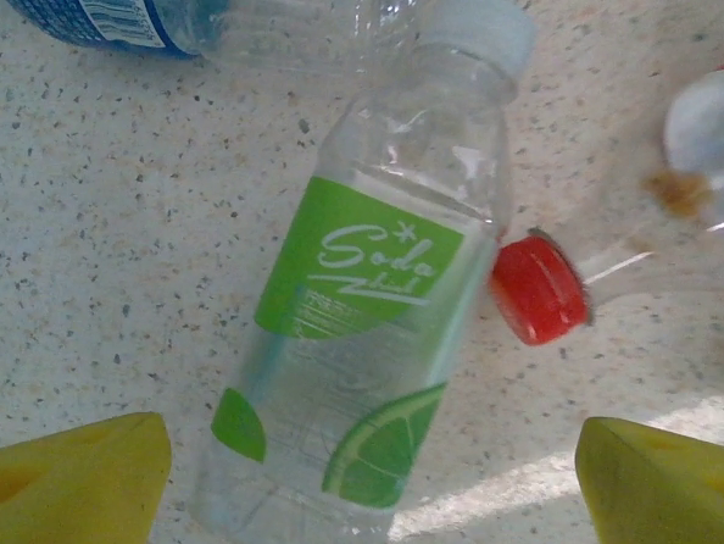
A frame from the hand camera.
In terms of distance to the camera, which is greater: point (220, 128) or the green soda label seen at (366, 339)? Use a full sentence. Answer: For point (220, 128) versus the green soda label seen at (366, 339), the deeper object is point (220, 128).
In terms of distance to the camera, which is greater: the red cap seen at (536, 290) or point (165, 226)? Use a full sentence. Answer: For the red cap seen at (536, 290) versus point (165, 226), the deeper object is point (165, 226).
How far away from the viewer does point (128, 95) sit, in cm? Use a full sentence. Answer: Looking through the camera, point (128, 95) is about 17.6 centimeters away.
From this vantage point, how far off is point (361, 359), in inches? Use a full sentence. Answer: The depth of point (361, 359) is 4.5 inches.
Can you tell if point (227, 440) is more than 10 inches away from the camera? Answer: no
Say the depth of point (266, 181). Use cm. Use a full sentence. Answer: From the viewpoint of this photo, point (266, 181) is 17.4 centimeters away.
